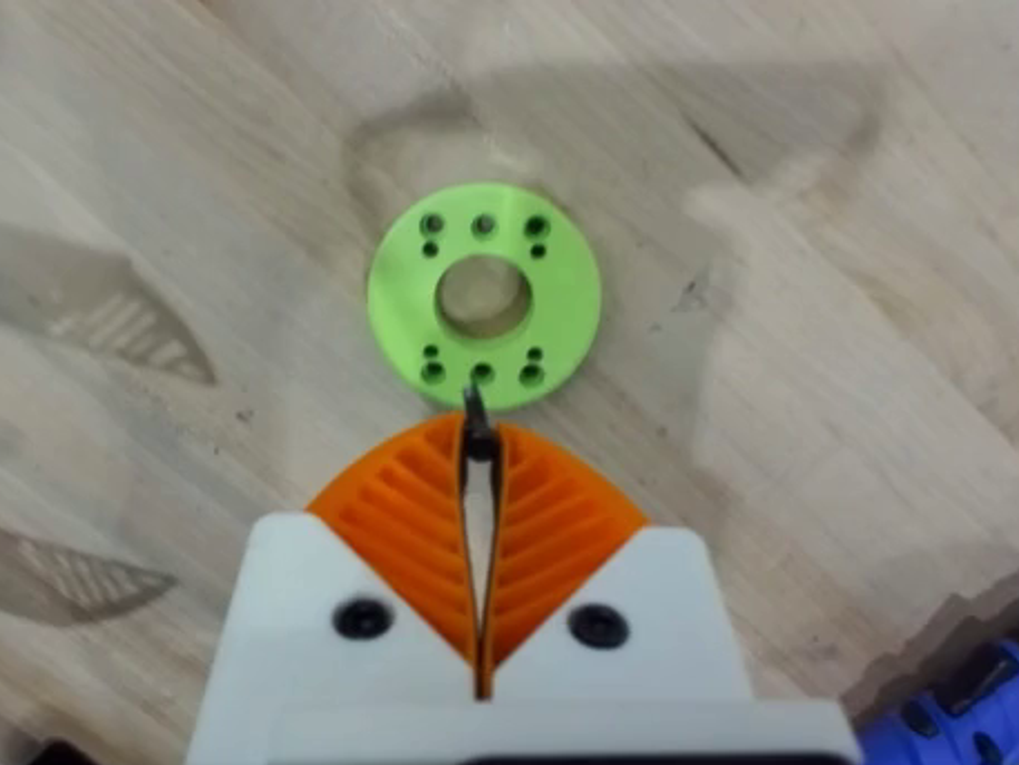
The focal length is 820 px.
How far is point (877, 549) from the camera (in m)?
0.357
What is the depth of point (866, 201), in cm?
30.7
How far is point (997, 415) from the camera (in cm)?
33.4
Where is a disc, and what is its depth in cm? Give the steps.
Pixel: (482, 295)
Opposite edges: (369, 296), (600, 296)
Apparent span = 600 - 369 = 231 px
Physical span ≈ 8.8 cm
Distance from the camera = focal length × physical span / apparent span = 820 × 8.8 / 231 = 31.2 cm
